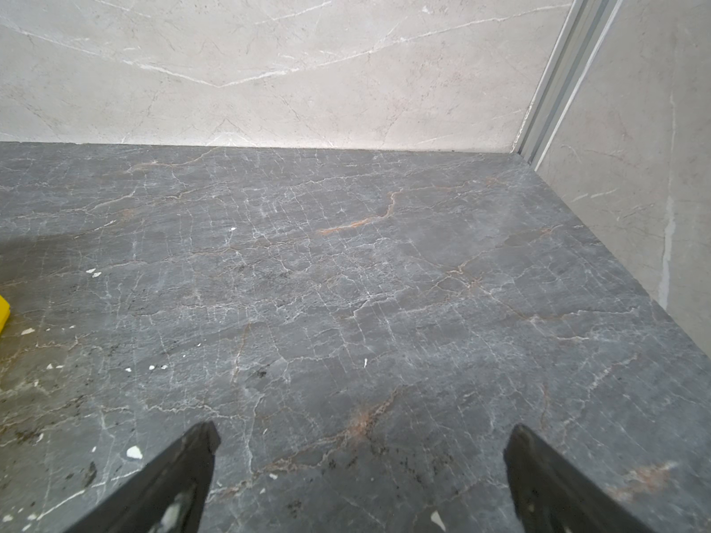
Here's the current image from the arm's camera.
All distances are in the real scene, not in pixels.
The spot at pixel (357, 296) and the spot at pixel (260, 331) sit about 0.076 m from each other.
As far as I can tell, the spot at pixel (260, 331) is 0.216 m from the camera.
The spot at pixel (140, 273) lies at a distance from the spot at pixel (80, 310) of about 0.043 m.
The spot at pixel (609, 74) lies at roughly 0.350 m from the camera.
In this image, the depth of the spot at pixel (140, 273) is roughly 0.246 m.
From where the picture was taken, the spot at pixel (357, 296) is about 0.242 m away.
